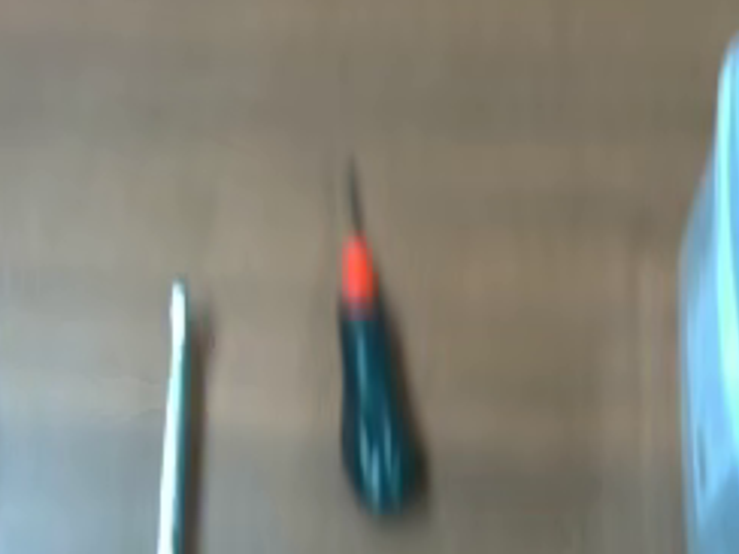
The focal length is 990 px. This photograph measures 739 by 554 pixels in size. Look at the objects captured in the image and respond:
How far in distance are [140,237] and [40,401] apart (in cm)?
7.0

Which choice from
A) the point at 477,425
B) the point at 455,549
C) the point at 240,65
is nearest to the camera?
the point at 455,549

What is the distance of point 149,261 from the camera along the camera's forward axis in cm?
36.7

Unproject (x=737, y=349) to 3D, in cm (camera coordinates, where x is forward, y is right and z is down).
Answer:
(24.0, 9.2, 1.8)

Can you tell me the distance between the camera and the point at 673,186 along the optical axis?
1.267 feet

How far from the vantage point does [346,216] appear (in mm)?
378

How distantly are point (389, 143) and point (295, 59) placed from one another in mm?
61

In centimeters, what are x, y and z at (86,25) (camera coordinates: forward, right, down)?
(43.3, -12.2, -10.9)

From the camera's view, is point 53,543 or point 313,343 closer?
point 53,543

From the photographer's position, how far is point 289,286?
36.2 cm

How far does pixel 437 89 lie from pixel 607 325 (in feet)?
0.420

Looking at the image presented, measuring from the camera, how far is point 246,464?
325 mm

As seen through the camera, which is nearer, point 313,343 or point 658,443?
point 658,443

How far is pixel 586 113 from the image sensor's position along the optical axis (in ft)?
1.332

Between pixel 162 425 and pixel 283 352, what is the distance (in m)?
0.047

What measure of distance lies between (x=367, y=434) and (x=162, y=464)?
0.224 ft

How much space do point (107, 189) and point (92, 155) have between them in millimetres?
18

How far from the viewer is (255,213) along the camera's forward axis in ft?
1.244

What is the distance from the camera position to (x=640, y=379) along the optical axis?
340 mm

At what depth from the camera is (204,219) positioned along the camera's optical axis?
377mm

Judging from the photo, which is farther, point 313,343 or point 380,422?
point 313,343

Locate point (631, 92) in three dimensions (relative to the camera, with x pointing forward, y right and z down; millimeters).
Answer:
(412, 113, -79)

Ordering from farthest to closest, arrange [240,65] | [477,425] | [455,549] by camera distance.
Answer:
[240,65], [477,425], [455,549]
